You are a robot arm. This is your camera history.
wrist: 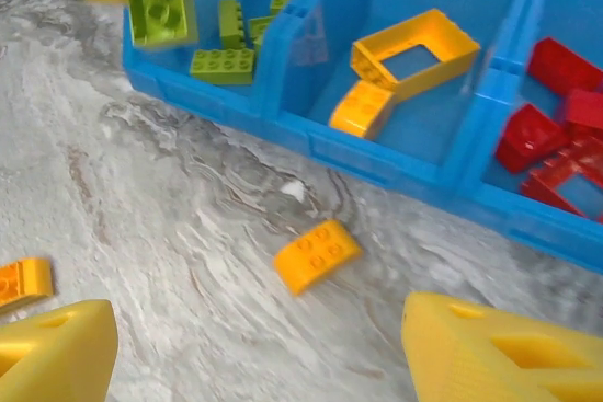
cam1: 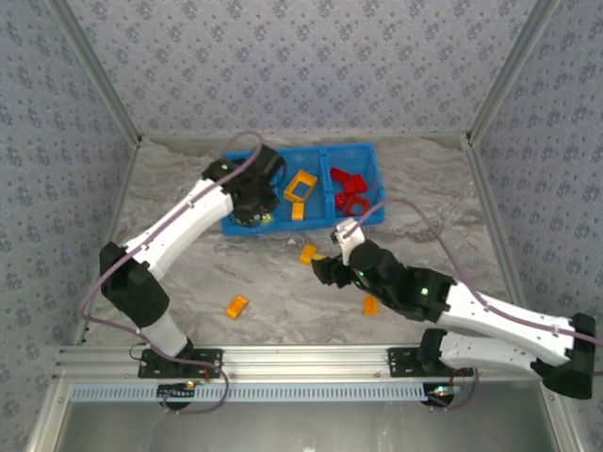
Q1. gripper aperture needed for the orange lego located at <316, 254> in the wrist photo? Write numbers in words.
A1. three centimetres

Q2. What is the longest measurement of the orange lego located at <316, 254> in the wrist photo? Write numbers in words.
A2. six centimetres

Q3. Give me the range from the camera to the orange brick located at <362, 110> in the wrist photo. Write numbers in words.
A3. thirty-six centimetres

